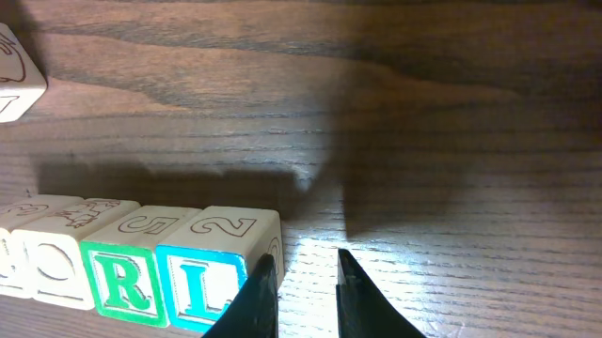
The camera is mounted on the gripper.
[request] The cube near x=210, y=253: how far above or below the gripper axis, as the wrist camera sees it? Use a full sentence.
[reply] The up/down move of the end effector in its own frame that lines it up with the cube near x=210, y=253 is 1.3 cm up.
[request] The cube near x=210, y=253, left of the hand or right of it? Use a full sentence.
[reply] To center on the cube near x=210, y=253, the arm must translate left.
